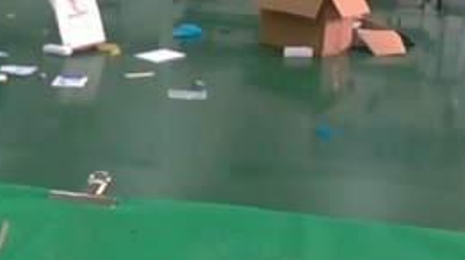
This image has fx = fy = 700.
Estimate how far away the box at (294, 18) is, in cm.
443.1
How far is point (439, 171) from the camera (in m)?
2.781
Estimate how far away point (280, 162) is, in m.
2.806
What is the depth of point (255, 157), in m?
2.852
